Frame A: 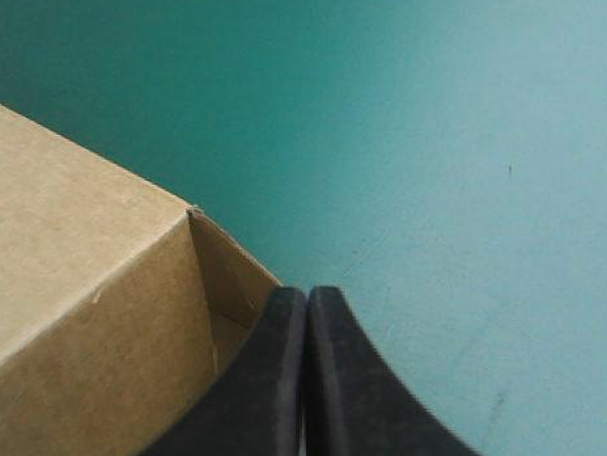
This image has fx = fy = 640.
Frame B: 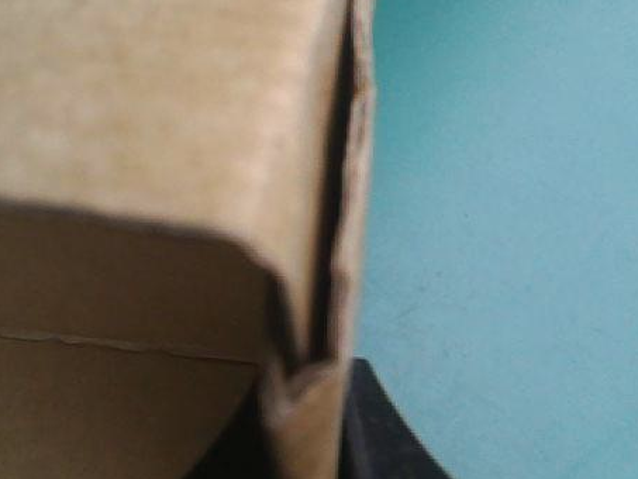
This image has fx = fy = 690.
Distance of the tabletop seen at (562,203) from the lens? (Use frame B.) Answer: The depth is 30.4 centimetres.
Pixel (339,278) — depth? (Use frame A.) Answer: 42.0 centimetres or so.
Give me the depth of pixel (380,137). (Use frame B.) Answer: It's roughly 31.3 centimetres from the lens.
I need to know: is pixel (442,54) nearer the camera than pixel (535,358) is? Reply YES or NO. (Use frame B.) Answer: NO
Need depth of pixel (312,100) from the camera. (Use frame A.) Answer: Estimated at 46.7 centimetres.
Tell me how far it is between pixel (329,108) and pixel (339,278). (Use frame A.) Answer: Best guess: 12.7 centimetres.
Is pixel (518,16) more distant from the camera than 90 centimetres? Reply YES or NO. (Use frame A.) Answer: NO
